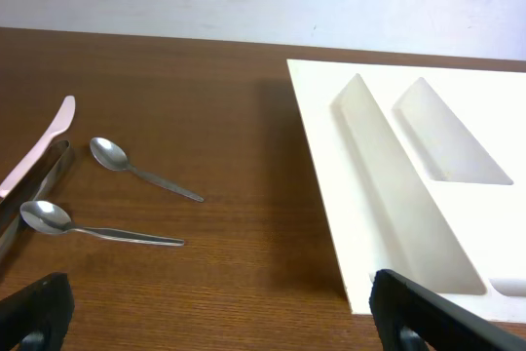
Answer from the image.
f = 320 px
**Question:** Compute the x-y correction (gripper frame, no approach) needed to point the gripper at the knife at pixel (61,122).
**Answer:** left 0.197 metres; down 0.037 metres

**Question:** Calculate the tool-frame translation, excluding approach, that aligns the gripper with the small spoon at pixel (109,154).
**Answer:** left 0.119 metres; down 0.052 metres

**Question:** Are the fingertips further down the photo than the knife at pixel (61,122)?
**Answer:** yes

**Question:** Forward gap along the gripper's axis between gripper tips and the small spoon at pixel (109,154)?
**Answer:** 0.233 metres

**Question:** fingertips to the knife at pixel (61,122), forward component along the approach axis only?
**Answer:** 0.300 metres

